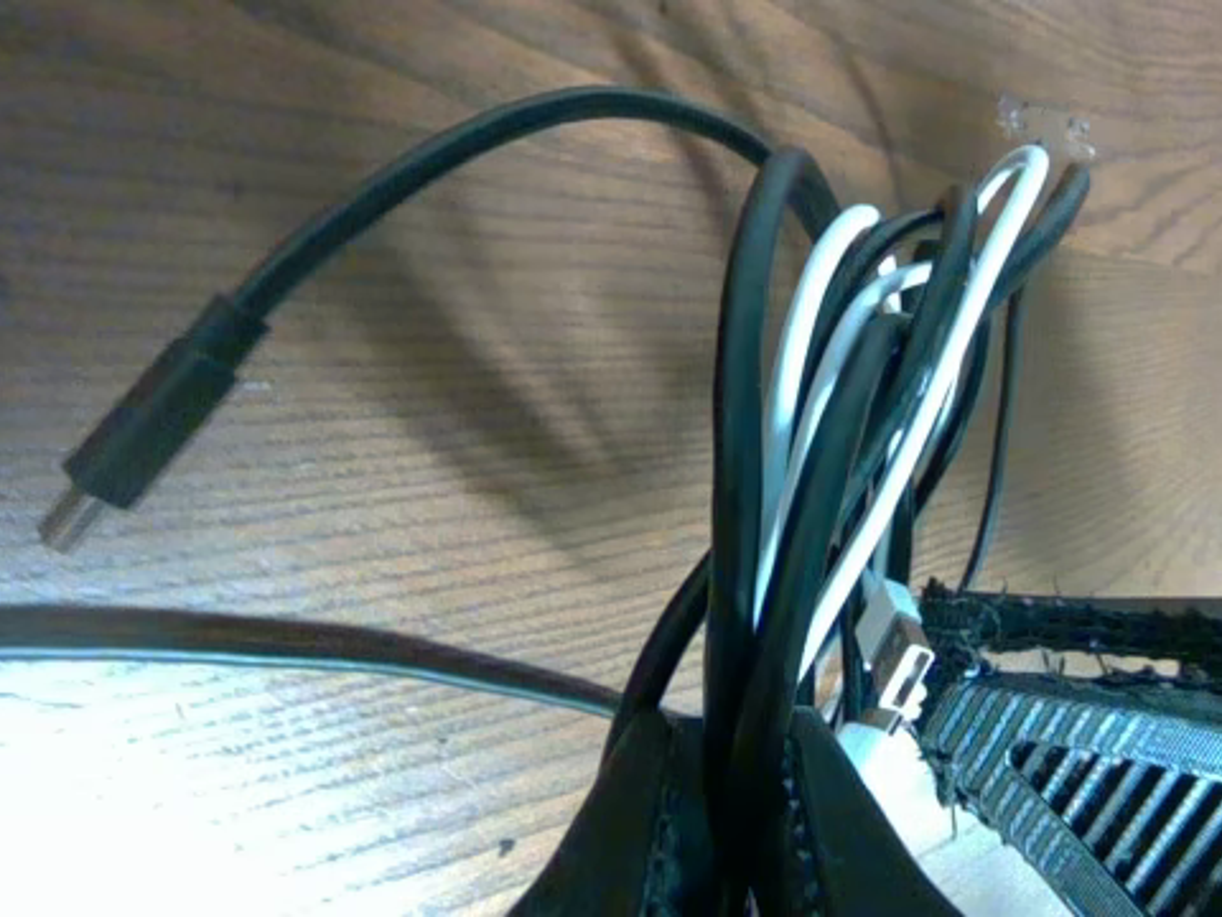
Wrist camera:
Question: What's the physical length of the black plug at 148,429?
Answer: 5.0 cm

